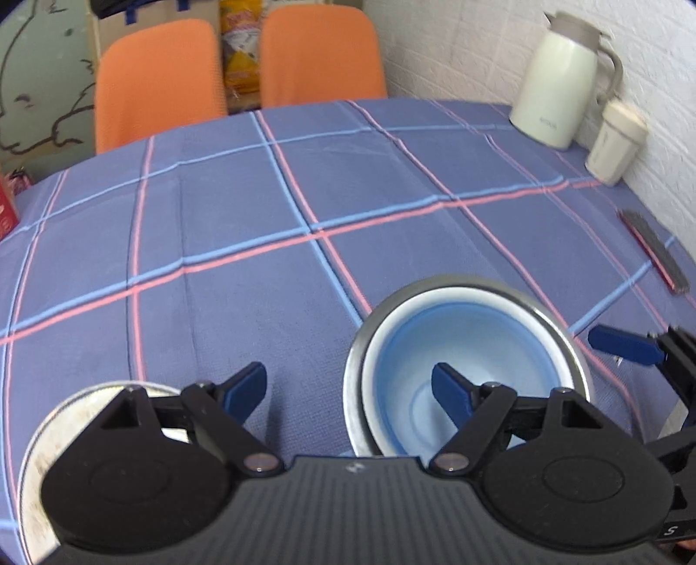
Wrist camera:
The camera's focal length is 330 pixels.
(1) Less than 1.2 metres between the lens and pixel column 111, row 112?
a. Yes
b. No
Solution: a
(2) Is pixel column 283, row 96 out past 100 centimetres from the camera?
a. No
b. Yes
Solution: a
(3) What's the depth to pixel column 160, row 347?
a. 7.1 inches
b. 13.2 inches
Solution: a
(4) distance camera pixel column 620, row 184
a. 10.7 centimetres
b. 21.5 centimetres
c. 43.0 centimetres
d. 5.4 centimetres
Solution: c
